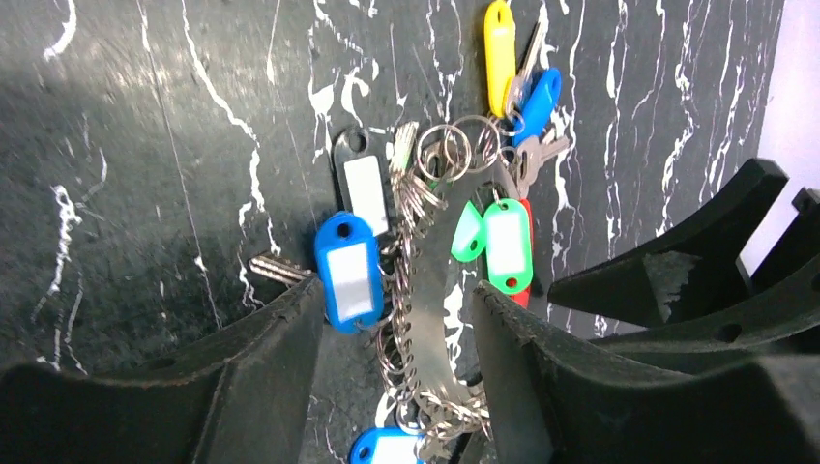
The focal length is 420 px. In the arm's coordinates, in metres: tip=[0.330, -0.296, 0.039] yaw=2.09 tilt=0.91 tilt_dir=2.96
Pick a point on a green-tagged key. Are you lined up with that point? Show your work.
Green-tagged key: at (505, 215)
Going straight down, the gripper lands at: (379, 278)
Offset right in the picture ~ 0.075 m
Offset up in the picture ~ 0.016 m
Picture right, in the arm's axes = (cos(yaw), sin(yaw)) = (cos(2.09), sin(2.09)) = (-0.496, 0.868)
Picture up, in the arm's axes = (-sin(yaw), cos(yaw)) = (-0.868, -0.496)
Move = offset right * picture right + offset up * picture up = 0.075 * (-0.496, 0.868) + 0.016 * (-0.868, -0.496) = (-0.051, 0.057) m
New position = tip + move = (0.330, -0.296) + (-0.051, 0.057) = (0.279, -0.239) m
Distance to move = sqrt((-0.051)**2 + 0.057**2) = 0.076 m
Lined up (within 0.02 m)? 0.076 >= 0.02, so no
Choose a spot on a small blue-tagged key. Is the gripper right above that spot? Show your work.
Small blue-tagged key: at (345, 248)
Going straight down, the gripper lands at: (379, 278)
Offset right in the picture ~ -0.013 m
Offset up in the picture ~ 0.013 m
Picture right, in the arm's axes = (cos(yaw), sin(yaw)) = (cos(2.09), sin(2.09)) = (-0.496, 0.868)
Picture up, in the arm's axes = (-sin(yaw), cos(yaw)) = (-0.868, -0.496)
Move = offset right * picture right + offset up * picture up = -0.013 * (-0.496, 0.868) + 0.013 * (-0.868, -0.496) = (-0.005, -0.018) m
New position = tip + move = (0.330, -0.296) + (-0.005, -0.018) = (0.325, -0.314) m
Distance to move = sqrt((-0.005)**2 + (-0.018)**2) = 0.019 m
Lined up (within 0.02 m)? 0.019 < 0.02, so yes
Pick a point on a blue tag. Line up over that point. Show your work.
Blue tag: at (539, 106)
Going straight down, the gripper lands at: (379, 278)
Offset right in the picture ~ 0.098 m
Offset up in the picture ~ 0.066 m
Picture right, in the arm's axes = (cos(yaw), sin(yaw)) = (cos(2.09), sin(2.09)) = (-0.496, 0.868)
Picture up, in the arm's axes = (-sin(yaw), cos(yaw)) = (-0.868, -0.496)
Move = offset right * picture right + offset up * picture up = 0.098 * (-0.496, 0.868) + 0.066 * (-0.868, -0.496) = (-0.106, 0.052) m
New position = tip + move = (0.330, -0.296) + (-0.106, 0.052) = (0.224, -0.244) m
Distance to move = sqrt((-0.106)**2 + 0.052**2) = 0.118 m
Lined up already (within 0.02 m)? 0.118 >= 0.02, so no
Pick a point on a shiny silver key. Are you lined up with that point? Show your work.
Shiny silver key: at (272, 266)
Going straight down, the gripper lands at: (379, 278)
Offset right in the picture ~ -0.035 m
Offset up in the picture ~ 0.009 m
Picture right, in the arm's axes = (cos(yaw), sin(yaw)) = (cos(2.09), sin(2.09)) = (-0.496, 0.868)
Picture up, in the arm's axes = (-sin(yaw), cos(yaw)) = (-0.868, -0.496)
Move = offset right * picture right + offset up * picture up = -0.035 * (-0.496, 0.868) + 0.009 * (-0.868, -0.496) = (0.010, -0.035) m
New position = tip + move = (0.330, -0.296) + (0.010, -0.035) = (0.340, -0.331) m
Distance to move = sqrt(0.010**2 + (-0.035)**2) = 0.036 m
Lined up (within 0.02 m)? 0.036 >= 0.02, so no
